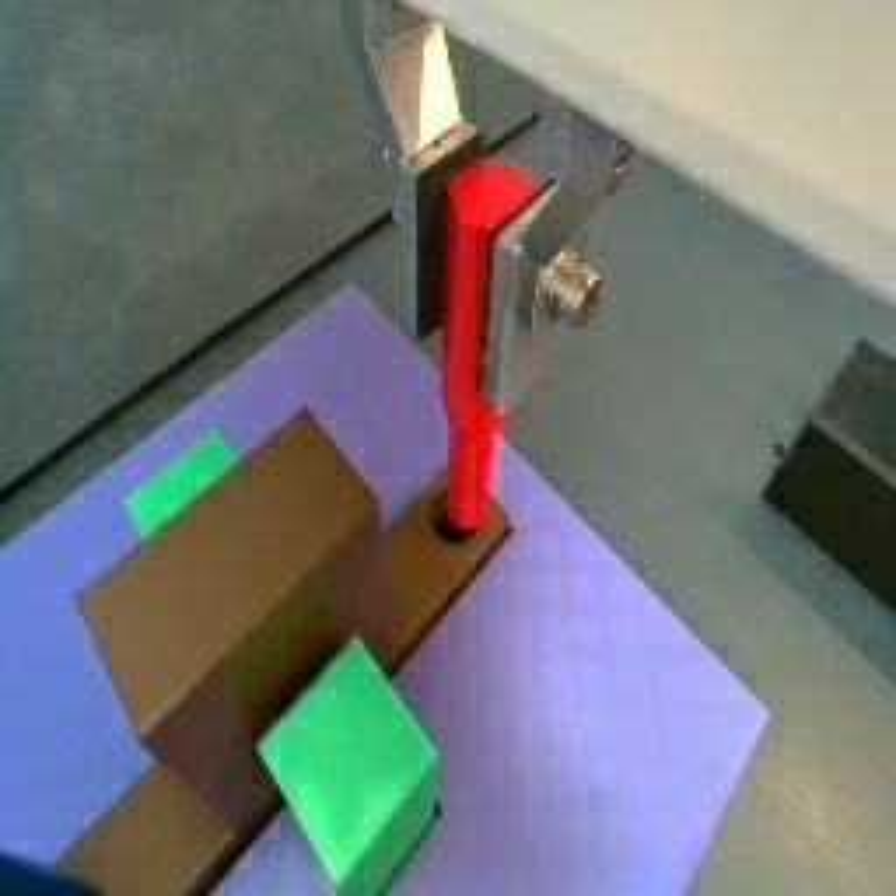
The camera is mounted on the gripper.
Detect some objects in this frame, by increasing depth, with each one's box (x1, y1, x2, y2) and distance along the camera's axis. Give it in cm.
- brown block: [80, 413, 388, 830], 11.2 cm
- green block: [259, 637, 438, 896], 12.6 cm
- brown block: [56, 763, 245, 896], 15.7 cm
- green block: [126, 430, 238, 539], 16.3 cm
- purple board: [0, 287, 766, 896], 18.2 cm
- brown block: [382, 476, 511, 676], 19.8 cm
- black box: [763, 340, 896, 609], 26.0 cm

